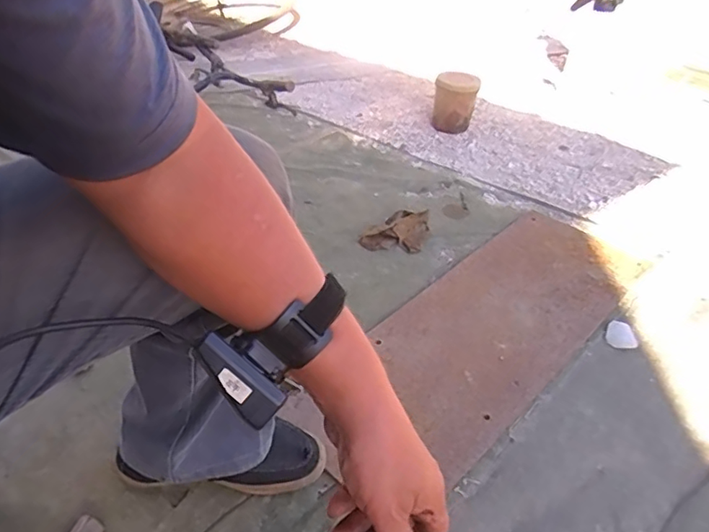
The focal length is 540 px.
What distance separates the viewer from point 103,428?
0.75 m

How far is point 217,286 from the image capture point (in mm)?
340

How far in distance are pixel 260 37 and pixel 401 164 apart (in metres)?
1.23

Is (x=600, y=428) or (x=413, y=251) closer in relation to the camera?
(x=600, y=428)

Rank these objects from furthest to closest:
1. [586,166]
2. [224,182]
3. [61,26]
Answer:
[586,166], [224,182], [61,26]

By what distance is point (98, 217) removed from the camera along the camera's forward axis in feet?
1.23

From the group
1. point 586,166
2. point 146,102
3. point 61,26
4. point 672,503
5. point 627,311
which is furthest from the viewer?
point 586,166

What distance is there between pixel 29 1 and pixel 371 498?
0.32 metres

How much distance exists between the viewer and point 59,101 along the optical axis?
24.0 cm

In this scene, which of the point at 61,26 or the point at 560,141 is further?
the point at 560,141

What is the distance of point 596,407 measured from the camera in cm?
80.4

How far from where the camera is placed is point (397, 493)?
348 mm

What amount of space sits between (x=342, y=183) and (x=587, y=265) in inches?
22.61

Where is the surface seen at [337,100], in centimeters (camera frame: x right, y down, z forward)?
(-5.9, -52.8, 174.0)

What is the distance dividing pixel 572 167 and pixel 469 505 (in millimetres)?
988

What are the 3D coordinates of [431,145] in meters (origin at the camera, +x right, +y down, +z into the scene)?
(0.211, -0.334, 1.523)

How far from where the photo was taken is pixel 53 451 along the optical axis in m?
0.71

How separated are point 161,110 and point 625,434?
0.75 metres

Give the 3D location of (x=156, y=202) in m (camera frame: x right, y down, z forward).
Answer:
(-0.117, -0.038, 0.314)

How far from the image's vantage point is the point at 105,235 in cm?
37.7

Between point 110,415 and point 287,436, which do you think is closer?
point 287,436

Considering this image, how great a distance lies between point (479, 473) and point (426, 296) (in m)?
0.35

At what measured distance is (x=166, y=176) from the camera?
12.19 inches
